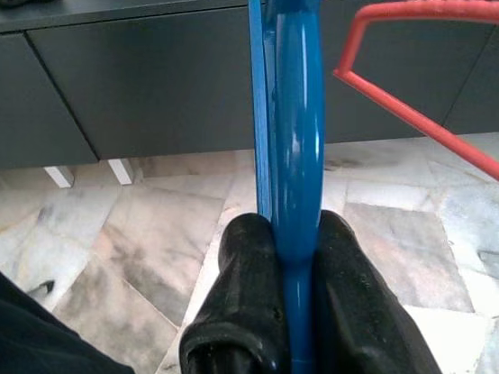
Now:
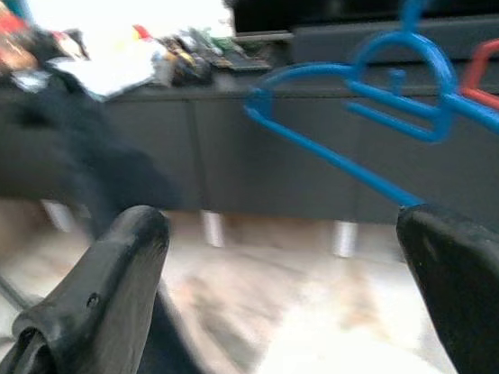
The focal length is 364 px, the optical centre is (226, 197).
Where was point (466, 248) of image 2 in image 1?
on the gripper
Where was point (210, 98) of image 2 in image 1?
[62, 25]
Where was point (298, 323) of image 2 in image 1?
hidden
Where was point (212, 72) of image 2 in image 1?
out of view
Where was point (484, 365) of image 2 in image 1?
on the gripper
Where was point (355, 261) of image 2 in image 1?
hidden
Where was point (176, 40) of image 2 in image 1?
out of view
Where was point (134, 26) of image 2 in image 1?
out of view
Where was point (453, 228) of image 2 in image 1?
on the gripper
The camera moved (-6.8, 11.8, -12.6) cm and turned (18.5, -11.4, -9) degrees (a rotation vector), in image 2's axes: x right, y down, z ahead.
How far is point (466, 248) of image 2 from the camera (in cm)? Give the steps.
Same point in image 1: it moves with the camera, so can't triangulate
Depth ~ 7.2 cm
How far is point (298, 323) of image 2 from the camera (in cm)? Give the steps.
Same point in image 1: hidden, so can't triangulate
Depth ~ 94.0 cm
